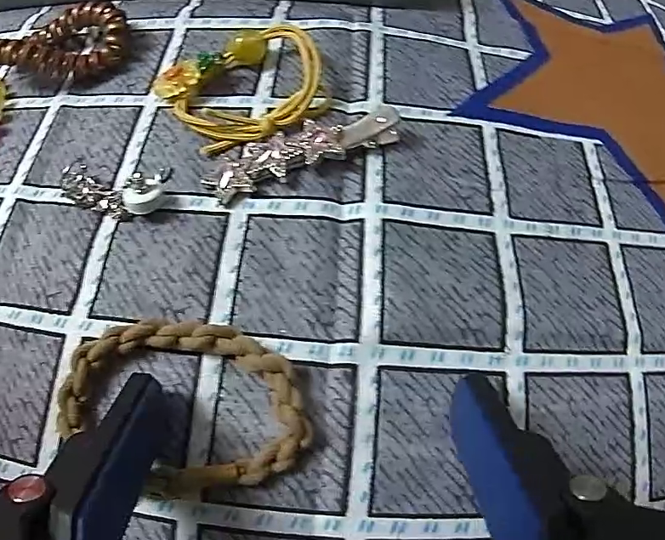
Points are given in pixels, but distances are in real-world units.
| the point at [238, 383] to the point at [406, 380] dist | 1.6 in |
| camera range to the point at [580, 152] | 6.6 in |
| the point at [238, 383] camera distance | 5.0 in |
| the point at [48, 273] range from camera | 5.4 in |
